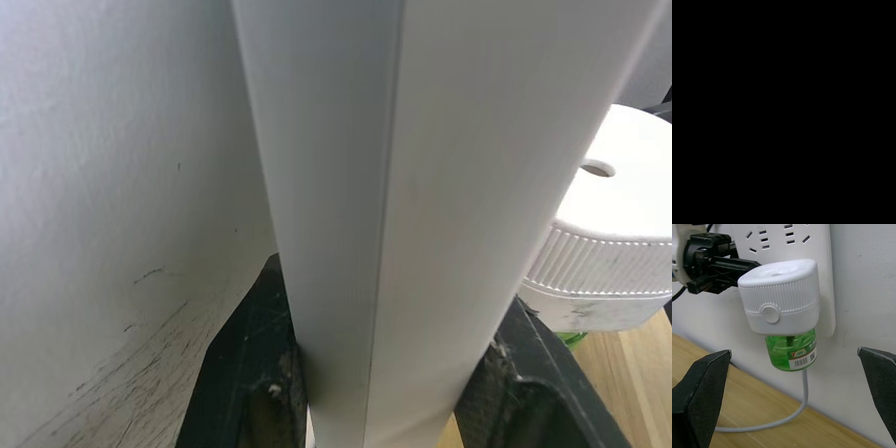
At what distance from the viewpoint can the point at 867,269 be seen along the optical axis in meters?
0.171

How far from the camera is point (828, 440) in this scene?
296 millimetres

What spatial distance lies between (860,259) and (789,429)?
27.7 centimetres

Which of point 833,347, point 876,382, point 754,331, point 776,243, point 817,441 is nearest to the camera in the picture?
point 876,382

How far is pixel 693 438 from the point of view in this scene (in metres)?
0.060

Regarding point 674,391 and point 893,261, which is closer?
point 674,391

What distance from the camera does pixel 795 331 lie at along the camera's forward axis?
131mm

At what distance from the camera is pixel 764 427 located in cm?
31.7

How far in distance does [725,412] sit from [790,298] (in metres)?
0.307

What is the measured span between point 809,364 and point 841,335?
0.248ft

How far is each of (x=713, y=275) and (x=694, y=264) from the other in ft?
0.073

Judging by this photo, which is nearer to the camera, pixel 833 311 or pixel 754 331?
pixel 754 331

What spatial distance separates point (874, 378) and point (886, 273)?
0.381 ft

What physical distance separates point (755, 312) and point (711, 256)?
102 mm

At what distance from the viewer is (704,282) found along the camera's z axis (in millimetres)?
191

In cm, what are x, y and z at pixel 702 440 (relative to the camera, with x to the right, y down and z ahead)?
(-2.9, 3.8, 6.6)

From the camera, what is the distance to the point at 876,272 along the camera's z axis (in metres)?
0.168

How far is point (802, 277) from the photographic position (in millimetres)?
114

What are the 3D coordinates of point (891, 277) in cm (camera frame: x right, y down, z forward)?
(9.4, -5.1, 16.4)

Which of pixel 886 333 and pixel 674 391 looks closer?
pixel 674 391

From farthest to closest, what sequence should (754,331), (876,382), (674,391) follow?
(754,331) > (876,382) > (674,391)

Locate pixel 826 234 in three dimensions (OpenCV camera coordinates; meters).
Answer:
(0.037, -0.089, 0.163)

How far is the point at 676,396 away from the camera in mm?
61
